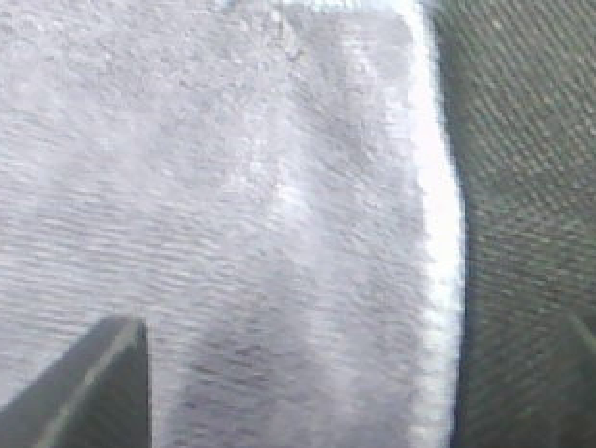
Report the depth value at point [200, 22]. (in inches) Reply in plain English. Answer: Maybe 5.9 inches.
Can you estimate how far point [52, 310] is from point [525, 304] in inches? Reply in plain English. Answer: That's roughly 2.6 inches.
Point [454, 266] from point [95, 250], distance in inches? Reply in plain English. Answer: That's roughly 2.0 inches.
From this vantage point, how far off is point [95, 250] in inches? Reply in plain English. Answer: The depth is 5.5 inches.
I'm checking: point [579, 125] further than 10 inches from the camera? Yes or no? Answer: no
